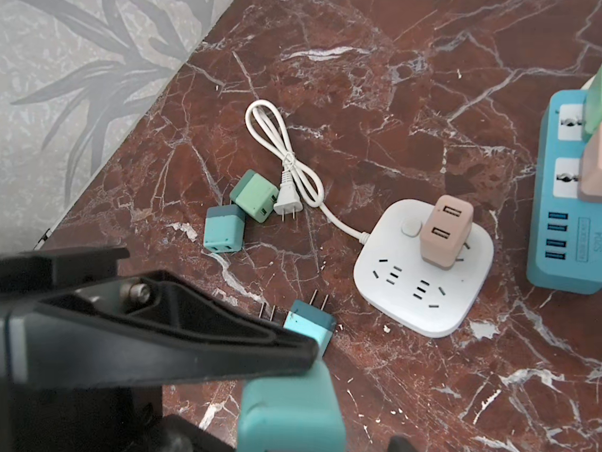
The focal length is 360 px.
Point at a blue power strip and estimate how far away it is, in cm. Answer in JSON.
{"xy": [574, 228], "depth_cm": 27.6}
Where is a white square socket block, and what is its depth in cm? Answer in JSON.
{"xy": [422, 294], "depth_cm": 30.2}
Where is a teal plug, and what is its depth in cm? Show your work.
Pixel: (255, 195)
Endpoints: (239, 182), (272, 208)
Apparent size = √((272 - 239)² + (208 - 182)²) = 42 px
Actual size ≈ 4.9 cm
Depth = focal length × actual size / apparent size = 360 × 4.9 / 42 = 42.0 cm
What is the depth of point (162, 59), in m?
0.644
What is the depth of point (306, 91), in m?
0.468
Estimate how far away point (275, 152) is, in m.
0.429
